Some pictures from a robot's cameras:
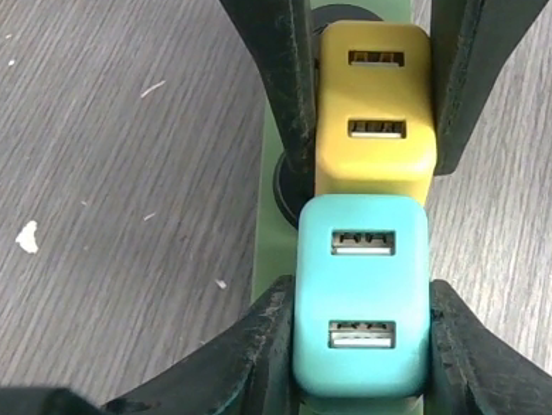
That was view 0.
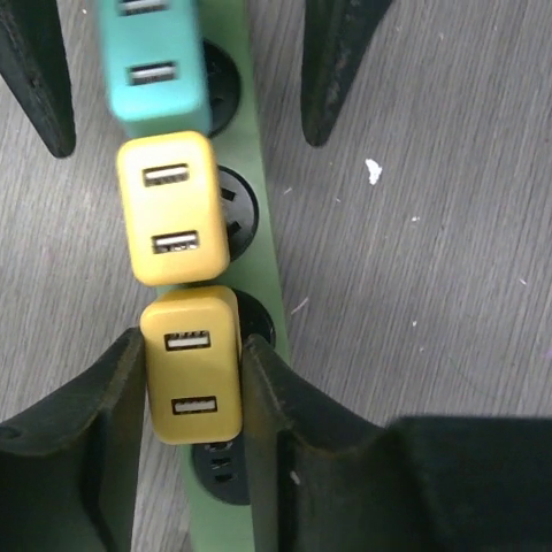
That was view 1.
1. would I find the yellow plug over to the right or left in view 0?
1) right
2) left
1
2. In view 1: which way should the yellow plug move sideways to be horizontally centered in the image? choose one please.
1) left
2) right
2
